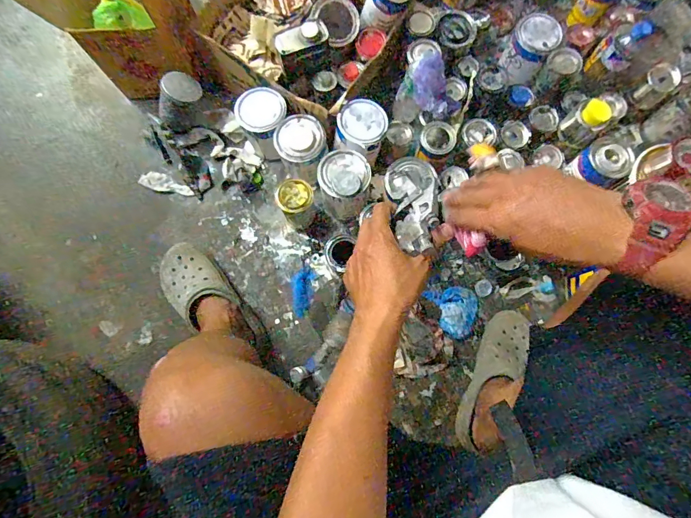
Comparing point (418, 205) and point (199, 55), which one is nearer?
point (418, 205)

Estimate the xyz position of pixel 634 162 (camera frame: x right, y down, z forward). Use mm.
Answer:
(540, -179, 688)

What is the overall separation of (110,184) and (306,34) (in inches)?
22.84

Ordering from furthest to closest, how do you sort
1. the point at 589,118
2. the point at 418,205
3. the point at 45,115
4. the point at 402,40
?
the point at 45,115, the point at 402,40, the point at 589,118, the point at 418,205

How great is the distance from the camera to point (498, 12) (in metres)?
0.974

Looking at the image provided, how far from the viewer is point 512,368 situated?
736mm

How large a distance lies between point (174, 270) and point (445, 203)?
613 mm

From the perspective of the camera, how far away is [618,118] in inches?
34.43

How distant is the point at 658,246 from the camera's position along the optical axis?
11.04 inches

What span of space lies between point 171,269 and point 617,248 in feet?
2.586

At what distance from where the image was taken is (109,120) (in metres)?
0.970

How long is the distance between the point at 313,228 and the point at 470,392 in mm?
485

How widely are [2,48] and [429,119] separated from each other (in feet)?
3.042

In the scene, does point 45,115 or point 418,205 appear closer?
point 418,205

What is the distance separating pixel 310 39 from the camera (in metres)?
0.793

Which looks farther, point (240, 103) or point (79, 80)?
point (79, 80)

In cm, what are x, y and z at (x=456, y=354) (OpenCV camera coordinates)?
(23.1, 19.8, 79.5)

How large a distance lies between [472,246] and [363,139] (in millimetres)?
462

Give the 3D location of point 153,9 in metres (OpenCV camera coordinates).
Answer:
(-0.380, -0.495, 0.788)

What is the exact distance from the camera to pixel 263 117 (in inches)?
32.11

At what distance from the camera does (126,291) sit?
87.1 cm

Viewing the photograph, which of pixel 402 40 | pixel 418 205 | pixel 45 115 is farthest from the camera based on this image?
pixel 45 115

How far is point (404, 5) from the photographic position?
82.0cm
